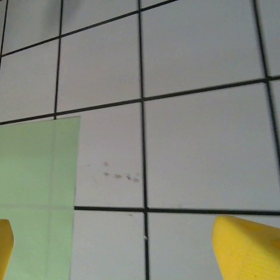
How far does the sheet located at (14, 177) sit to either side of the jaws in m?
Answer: Looks like 0.107 metres left.
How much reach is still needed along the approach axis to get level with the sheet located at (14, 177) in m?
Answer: 0.153 metres or so.
